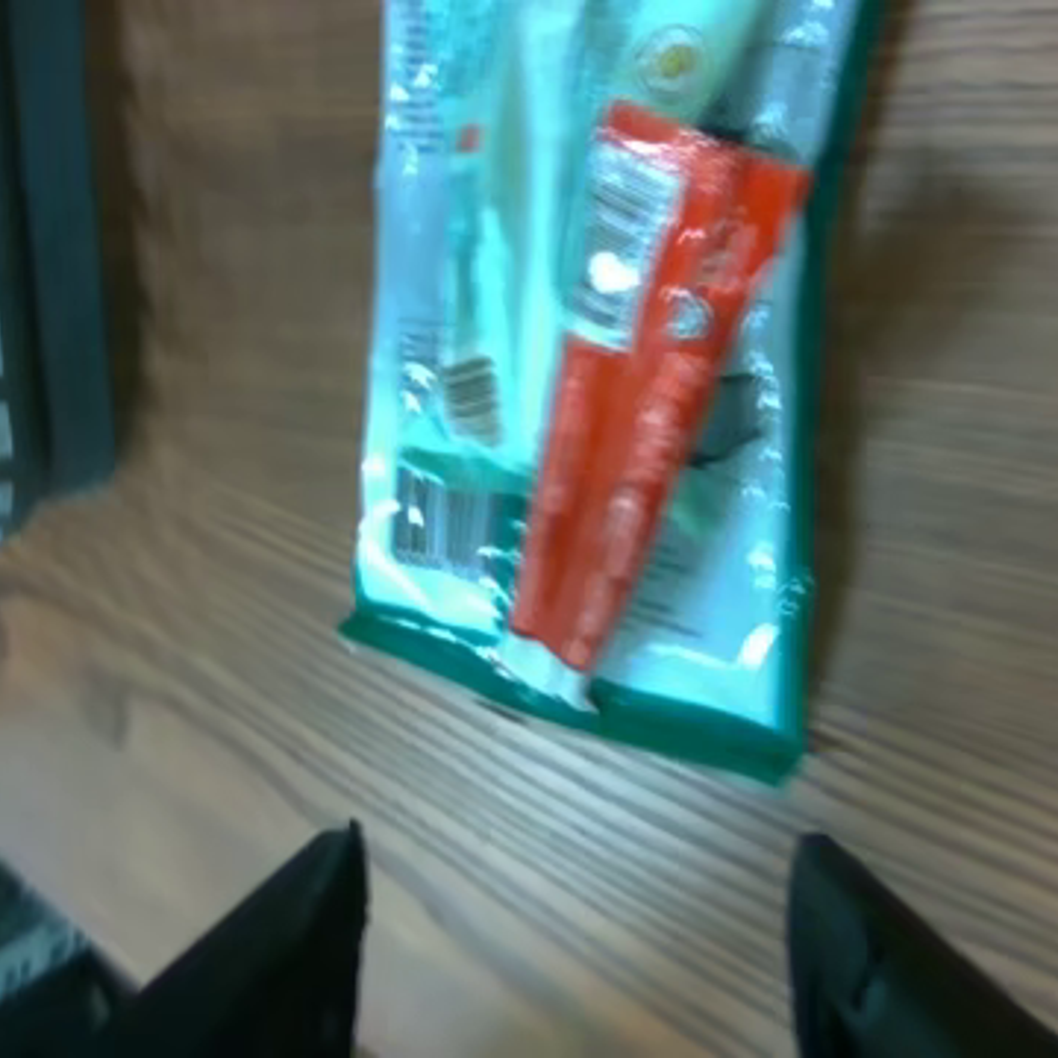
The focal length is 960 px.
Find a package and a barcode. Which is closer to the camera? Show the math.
Package: pixel (509, 74), depth ≈ 17.8 cm
Barcode: pixel (633, 186), depth ≈ 14.8 cm
Compare the depths: 14.8 < 17.8
Closer to the camera: barcode
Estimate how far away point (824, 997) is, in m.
0.082
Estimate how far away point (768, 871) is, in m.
0.239
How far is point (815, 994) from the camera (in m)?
0.085
